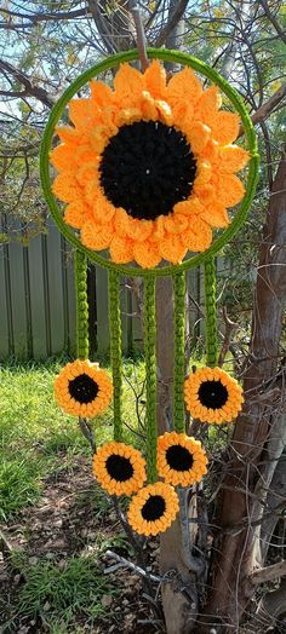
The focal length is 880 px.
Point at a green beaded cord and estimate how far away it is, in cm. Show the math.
Position in the image: (149, 373)
Edge pixels: (149, 276), (152, 482)
Span in the image = √((152 − 149)² + (482 − 276)²) = 206 px
True span ≈ 27.0 cm
Distance from the camera = focal length × true span ÷ span in the image = 880 × 27.0 ÷ 206 = 115.3 cm
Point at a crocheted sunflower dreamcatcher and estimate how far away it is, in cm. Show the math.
Position in the image: (150, 230)
Edge pixels: (150, 49), (150, 531)
Span in the image = 531 − 49 = 482 px
True span ≈ 58.9 cm
Distance from the camera = focal length × true span ÷ span in the image = 880 × 58.9 ÷ 482 = 107.5 cm
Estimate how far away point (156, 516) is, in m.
1.19
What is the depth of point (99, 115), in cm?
105.3
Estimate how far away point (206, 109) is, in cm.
105.5
